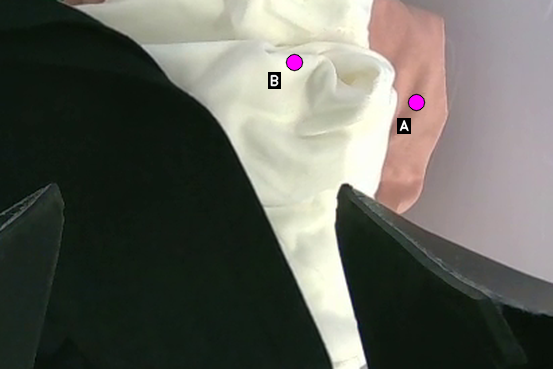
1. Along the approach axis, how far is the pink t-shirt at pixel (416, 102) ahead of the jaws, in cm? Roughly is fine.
~12 cm
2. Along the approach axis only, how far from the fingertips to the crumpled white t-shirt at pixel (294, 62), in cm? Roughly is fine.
~7 cm
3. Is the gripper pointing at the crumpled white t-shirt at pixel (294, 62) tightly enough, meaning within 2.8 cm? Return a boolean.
false
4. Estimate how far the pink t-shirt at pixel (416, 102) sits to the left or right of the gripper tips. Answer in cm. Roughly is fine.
right 12 cm
